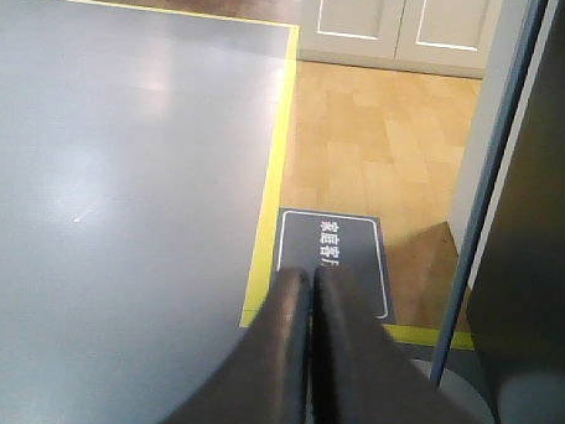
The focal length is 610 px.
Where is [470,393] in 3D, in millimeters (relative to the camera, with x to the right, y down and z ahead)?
(387, 371, 1281)

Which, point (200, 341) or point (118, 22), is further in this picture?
point (118, 22)

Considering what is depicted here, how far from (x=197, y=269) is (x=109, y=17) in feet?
7.329

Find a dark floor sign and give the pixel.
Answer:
[330,258]

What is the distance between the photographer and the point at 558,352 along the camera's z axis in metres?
0.977

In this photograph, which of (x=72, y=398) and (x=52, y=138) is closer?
(x=72, y=398)

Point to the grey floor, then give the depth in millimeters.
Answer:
[88, 158], 2027 millimeters

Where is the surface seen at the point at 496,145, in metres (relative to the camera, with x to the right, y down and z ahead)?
(0.304, -0.094, 0.849)

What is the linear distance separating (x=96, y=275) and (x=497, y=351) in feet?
3.114

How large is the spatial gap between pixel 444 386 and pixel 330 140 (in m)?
1.187

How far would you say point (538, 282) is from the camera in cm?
107.2

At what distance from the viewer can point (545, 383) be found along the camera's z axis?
3.342 ft

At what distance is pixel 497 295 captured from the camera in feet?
4.156

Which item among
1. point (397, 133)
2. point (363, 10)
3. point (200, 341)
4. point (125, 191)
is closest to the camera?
point (200, 341)

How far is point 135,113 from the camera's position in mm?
2321

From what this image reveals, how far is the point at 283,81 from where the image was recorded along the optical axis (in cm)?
271.2

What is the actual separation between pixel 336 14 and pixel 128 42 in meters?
1.049

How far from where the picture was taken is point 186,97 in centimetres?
249.1

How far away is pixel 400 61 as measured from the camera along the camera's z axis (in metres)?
3.108
